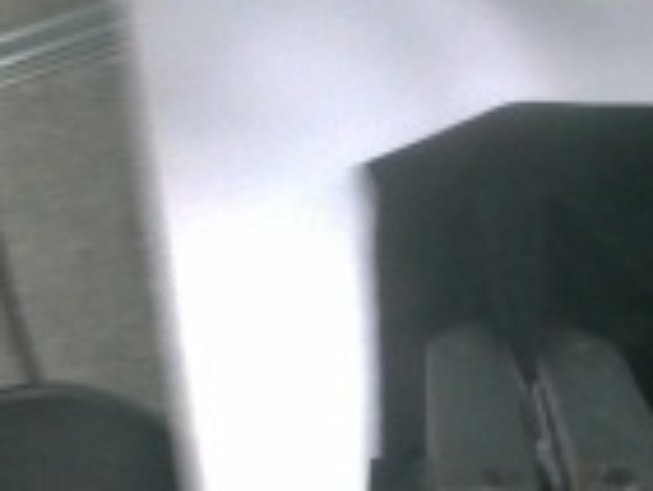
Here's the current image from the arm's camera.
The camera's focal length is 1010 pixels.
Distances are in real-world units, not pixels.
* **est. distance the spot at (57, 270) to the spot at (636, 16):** 94.3 centimeters
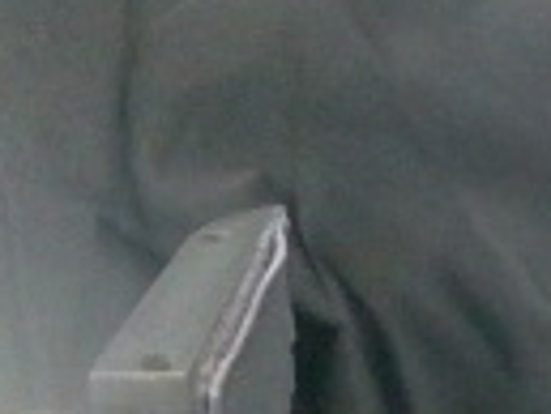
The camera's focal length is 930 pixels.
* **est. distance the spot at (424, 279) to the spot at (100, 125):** 6.7 centimeters
